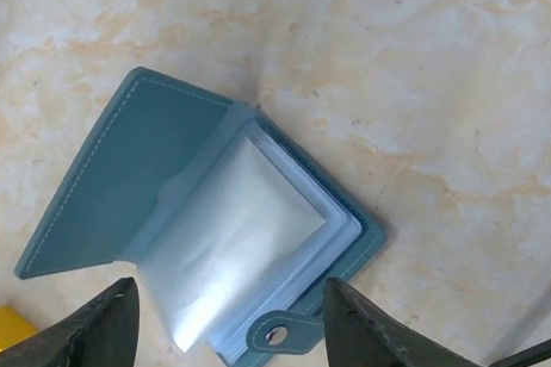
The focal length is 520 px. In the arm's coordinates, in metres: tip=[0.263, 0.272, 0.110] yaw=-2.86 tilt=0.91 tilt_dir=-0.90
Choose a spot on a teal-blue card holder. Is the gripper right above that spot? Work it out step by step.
Teal-blue card holder: at (216, 200)
Spot straight below the gripper: (318, 256)
Error right in the image ≈ -0.049 m
Error up in the image ≈ 0.024 m
Image right, in the arm's axes = (cos(yaw), sin(yaw)) = (cos(-2.86), sin(-2.86)) = (-0.961, -0.278)
Image up, in the arm's axes = (-sin(yaw), cos(yaw)) = (0.278, -0.961)
Move = error right · image right + error up · image up = -0.049 · (-0.961, -0.278) + 0.024 · (0.278, -0.961) = (0.054, -0.009) m
Goal = tip + move = (0.263, 0.272) + (0.054, -0.009) = (0.317, 0.263) m
Distance to move = √(0.054² + (-0.009)²) = 0.055 m
Lined up (within 0.02 m)? 0.055 ≥ 0.02, so no
